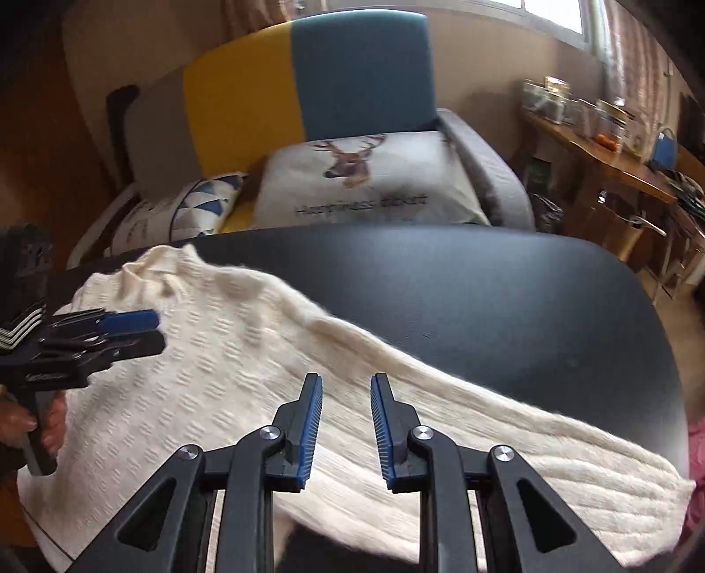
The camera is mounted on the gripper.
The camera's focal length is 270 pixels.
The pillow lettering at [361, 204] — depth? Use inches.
About 21.1 inches.

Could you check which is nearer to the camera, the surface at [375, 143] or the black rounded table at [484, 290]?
The black rounded table at [484, 290].

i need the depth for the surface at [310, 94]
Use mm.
About 563 millimeters.

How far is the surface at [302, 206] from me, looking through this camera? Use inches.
About 21.8 inches.

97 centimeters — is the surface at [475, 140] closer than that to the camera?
Yes.

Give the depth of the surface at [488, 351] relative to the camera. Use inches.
About 7.6 inches.

